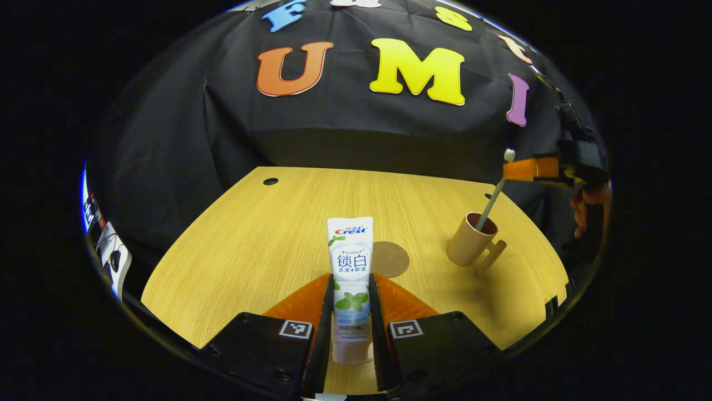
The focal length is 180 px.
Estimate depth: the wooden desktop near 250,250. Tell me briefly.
It's 0.288 meters away.
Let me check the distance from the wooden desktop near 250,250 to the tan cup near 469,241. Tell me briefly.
About 0.399 meters.
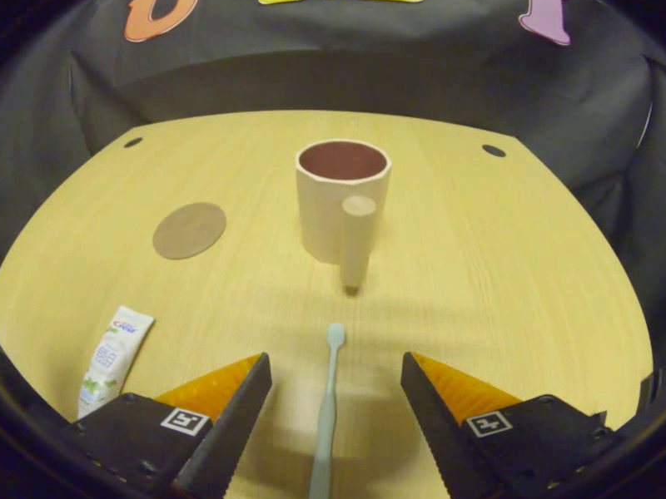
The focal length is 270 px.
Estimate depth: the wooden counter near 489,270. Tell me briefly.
It's 0.241 meters away.
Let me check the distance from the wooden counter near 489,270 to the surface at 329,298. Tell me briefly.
About 0.166 meters.
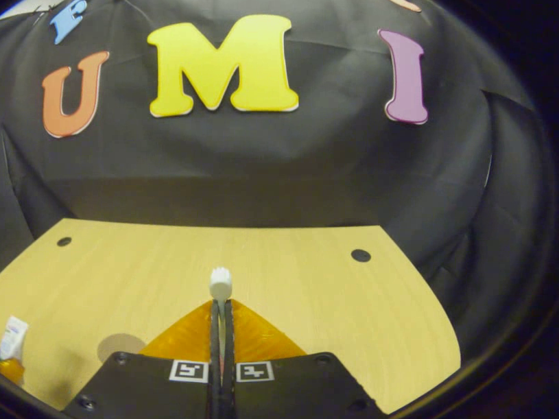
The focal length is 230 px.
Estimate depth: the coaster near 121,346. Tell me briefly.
It's 0.209 meters away.
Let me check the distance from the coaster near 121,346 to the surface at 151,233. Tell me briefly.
About 0.358 meters.
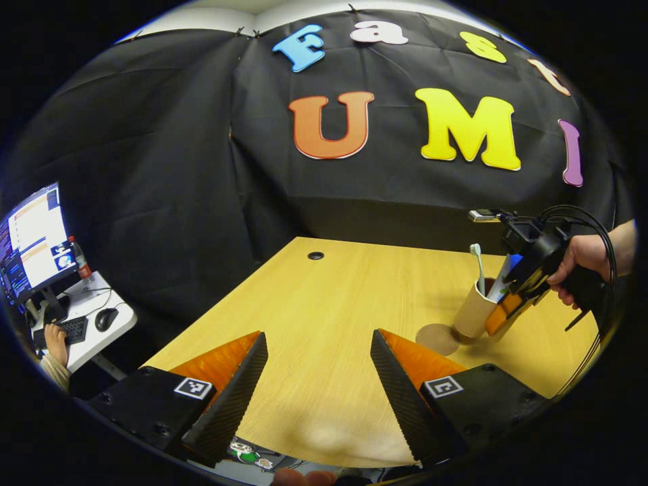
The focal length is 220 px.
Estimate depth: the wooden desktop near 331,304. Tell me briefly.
It's 0.436 meters away.
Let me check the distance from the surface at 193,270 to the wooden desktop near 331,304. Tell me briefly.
About 0.560 meters.
